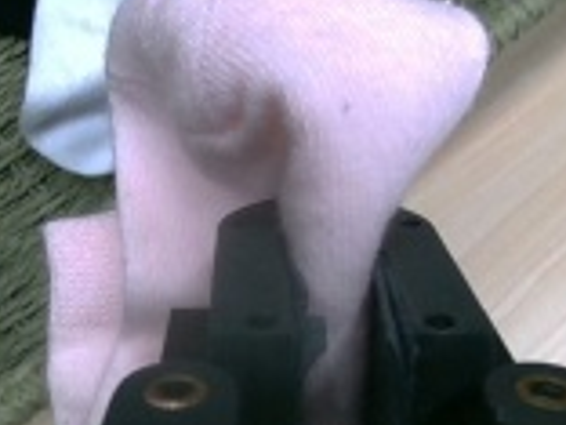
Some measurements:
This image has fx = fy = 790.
1. Between the spot at pixel (284,405) and the spot at pixel (16,190), which is at greater depth?
a) the spot at pixel (16,190)
b) the spot at pixel (284,405)
a
2. Between the spot at pixel (96,172) and the spot at pixel (368,19), which is at greater depth?
a) the spot at pixel (368,19)
b) the spot at pixel (96,172)
b
3. The spot at pixel (477,357) is less than 4 cm from camera, true?
a) Yes
b) No
b
4. Is the spot at pixel (429,107) nearer than 4.5 cm to the camera or not?
a) Yes
b) No
b
5. how far is the spot at pixel (96,172) from the spot at pixel (368,19) in real life
a) 8.3 cm
b) 15.6 cm
b
6. How far apart, point to point, are the spot at pixel (364,390) and the spot at pixel (16,190)?
a) 27.7 cm
b) 17.4 cm
b
7. Looking at this photo, what's the depth of the spot at pixel (364,390)?
a) 18.0 cm
b) 9.7 cm
b
